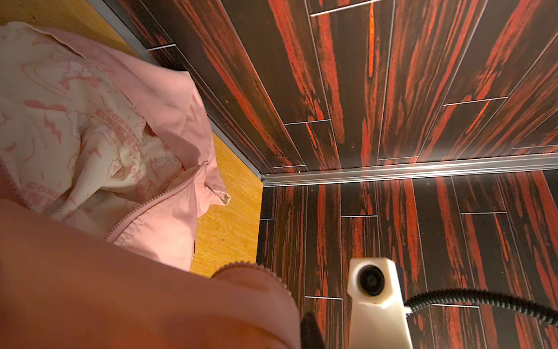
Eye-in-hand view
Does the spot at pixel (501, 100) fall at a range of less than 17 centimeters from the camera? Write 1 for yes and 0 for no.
0
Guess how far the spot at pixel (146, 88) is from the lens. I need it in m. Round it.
0.36 meters.
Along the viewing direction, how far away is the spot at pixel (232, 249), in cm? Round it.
60 centimeters.
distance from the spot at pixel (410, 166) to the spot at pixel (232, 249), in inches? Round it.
22 inches.
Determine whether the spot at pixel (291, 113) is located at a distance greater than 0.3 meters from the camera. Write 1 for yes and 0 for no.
1
